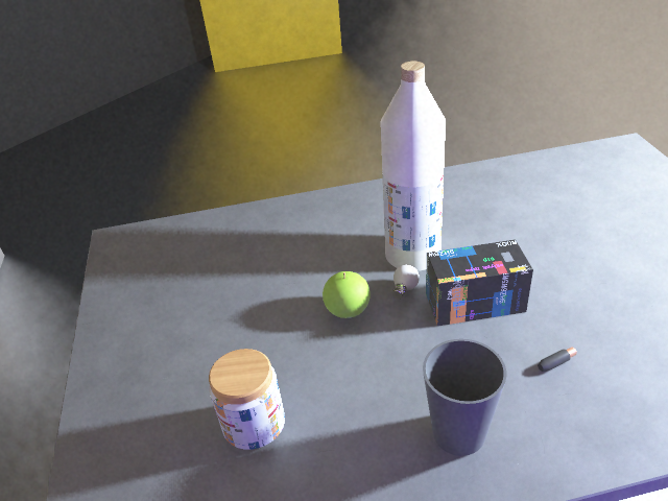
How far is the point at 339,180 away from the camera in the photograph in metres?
2.342

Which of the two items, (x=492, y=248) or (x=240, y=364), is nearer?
(x=240, y=364)

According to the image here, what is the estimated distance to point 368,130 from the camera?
2624 millimetres

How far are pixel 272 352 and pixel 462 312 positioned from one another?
266mm

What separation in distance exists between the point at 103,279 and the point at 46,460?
74.7cm

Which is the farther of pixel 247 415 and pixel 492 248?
pixel 492 248

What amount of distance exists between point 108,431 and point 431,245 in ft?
1.667

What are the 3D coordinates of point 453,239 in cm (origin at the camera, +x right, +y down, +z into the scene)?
(19.5, -1.8, 99.5)

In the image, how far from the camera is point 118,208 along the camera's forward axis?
2313mm

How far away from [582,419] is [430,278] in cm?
26.2

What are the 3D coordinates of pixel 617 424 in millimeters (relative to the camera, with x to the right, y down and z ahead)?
(331, 203, 707)

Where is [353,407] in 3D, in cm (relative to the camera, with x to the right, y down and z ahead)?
(2.4, 19.4, 75.7)

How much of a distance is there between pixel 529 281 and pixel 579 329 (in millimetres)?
96

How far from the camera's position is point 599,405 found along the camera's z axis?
2.390 ft

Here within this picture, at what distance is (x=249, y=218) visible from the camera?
1086mm

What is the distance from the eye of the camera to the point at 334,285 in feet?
2.776

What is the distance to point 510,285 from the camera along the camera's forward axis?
81.8cm

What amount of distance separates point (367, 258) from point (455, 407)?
1.281ft

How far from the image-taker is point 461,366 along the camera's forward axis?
696 millimetres

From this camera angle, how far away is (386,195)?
0.884 metres
